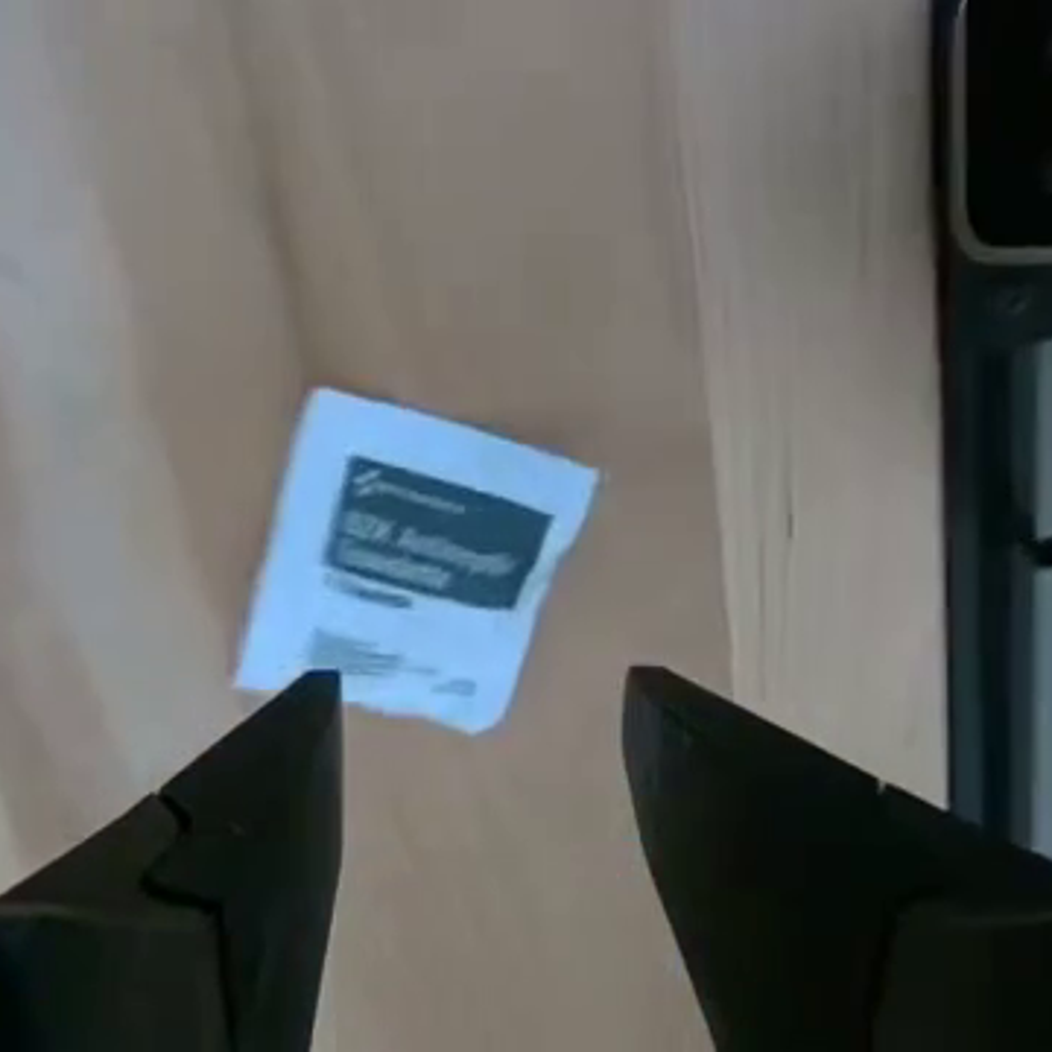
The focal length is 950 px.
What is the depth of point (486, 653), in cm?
17.4
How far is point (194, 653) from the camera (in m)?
0.17
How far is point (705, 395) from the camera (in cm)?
16.5
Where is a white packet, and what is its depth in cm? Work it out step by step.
Pixel: (431, 512)
Edge pixels: (381, 711), (454, 425)
Apparent span = √((454 − 381)² + (711 − 425)²) = 295 px
Actual span ≈ 5.4 cm
Distance = focal length × actual span ÷ apparent span = 950 × 5.4 ÷ 295 = 17.4 cm
